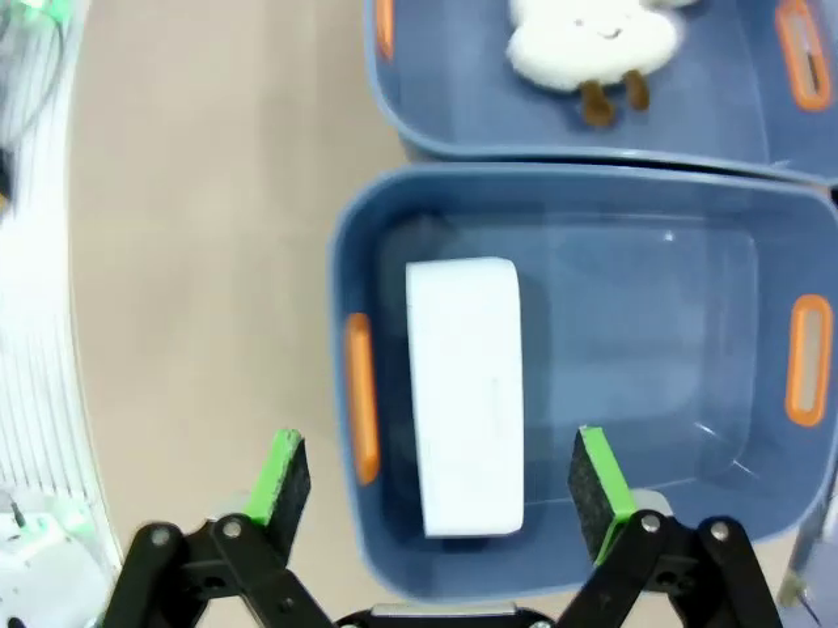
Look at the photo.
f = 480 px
Suppose the photo fades out column by column, beginning on the right. Is the plush toy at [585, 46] gone before the middle of the picture?
=> yes
In a y-up frame laid over the photo, is the y component of the offset vector from the white block at [464, 301] toward the plush toy negative or positive?
=> positive
